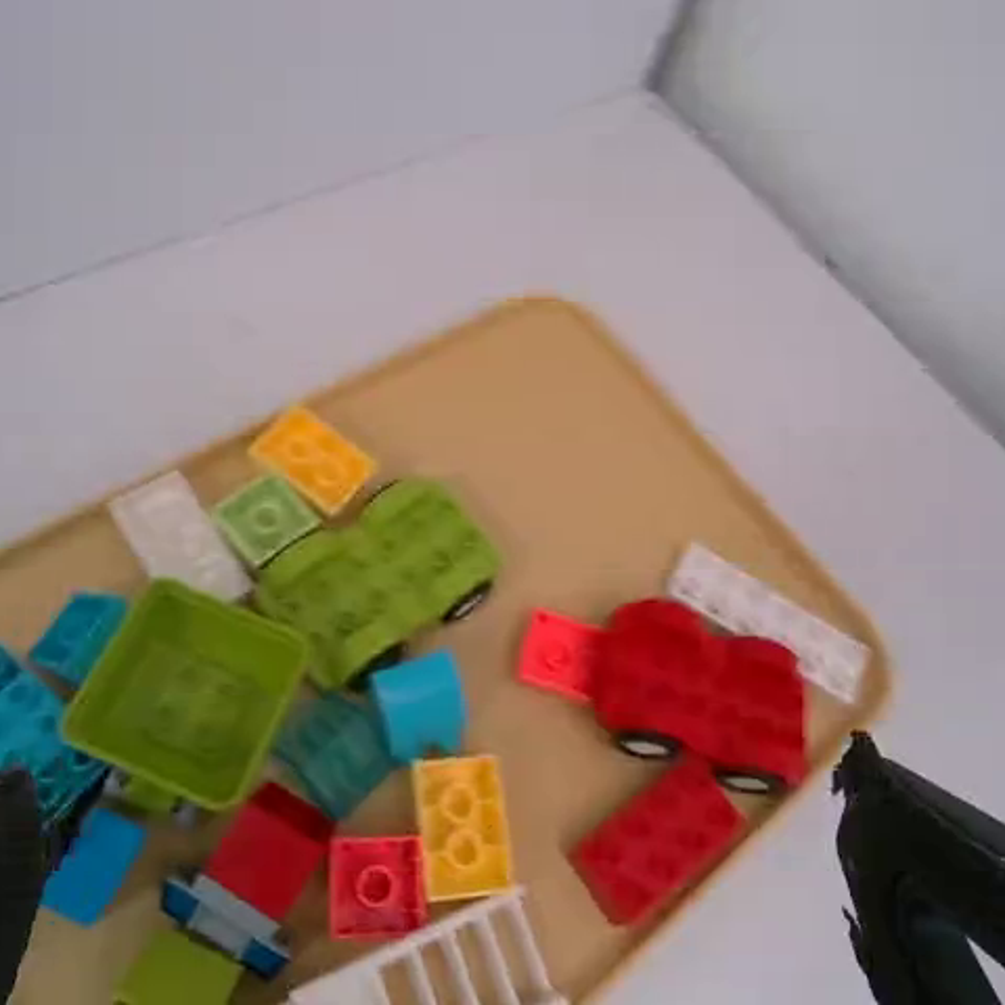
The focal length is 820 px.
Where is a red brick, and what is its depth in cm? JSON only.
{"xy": [375, 886], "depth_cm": 28.2}
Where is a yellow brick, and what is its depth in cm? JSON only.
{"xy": [463, 828], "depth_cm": 29.7}
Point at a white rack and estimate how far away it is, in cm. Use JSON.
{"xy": [432, 968], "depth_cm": 27.8}
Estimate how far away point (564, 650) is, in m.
0.344
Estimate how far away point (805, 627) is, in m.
0.376
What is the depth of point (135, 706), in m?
0.286
